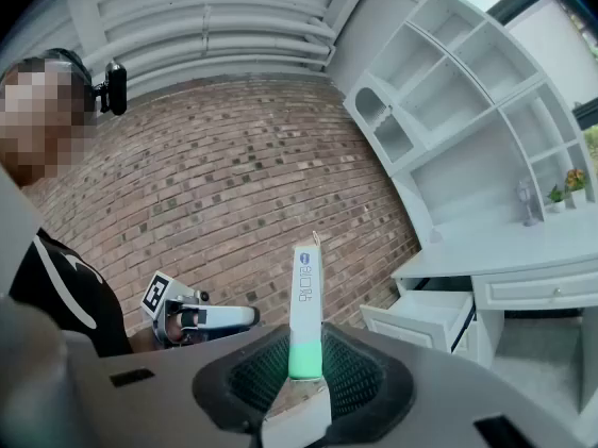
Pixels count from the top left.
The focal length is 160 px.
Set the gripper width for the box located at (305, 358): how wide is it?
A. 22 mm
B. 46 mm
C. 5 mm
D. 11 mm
A
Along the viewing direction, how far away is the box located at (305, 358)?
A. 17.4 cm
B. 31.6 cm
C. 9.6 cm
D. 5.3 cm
C
